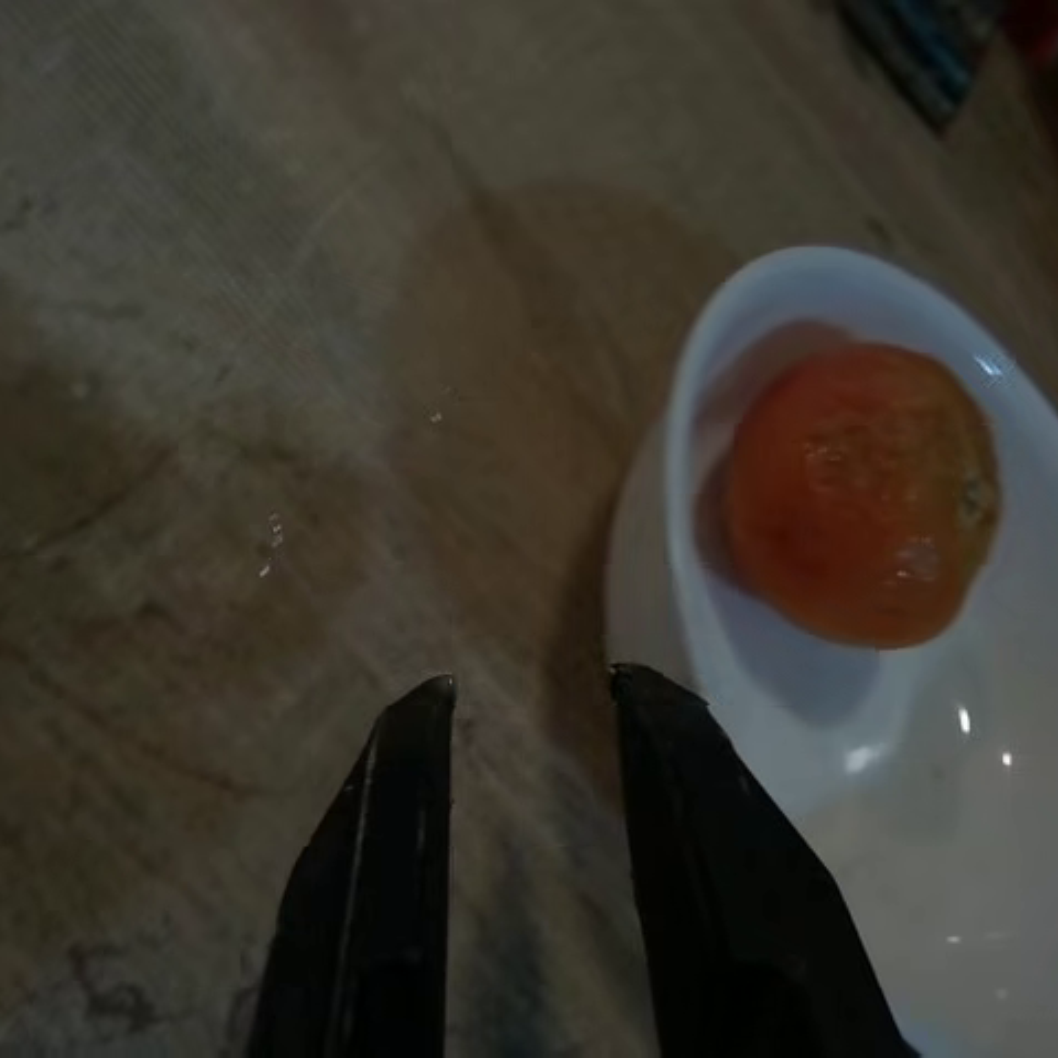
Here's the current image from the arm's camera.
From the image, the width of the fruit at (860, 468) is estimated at 2.1 inches.
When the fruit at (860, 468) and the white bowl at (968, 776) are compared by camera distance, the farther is the white bowl.
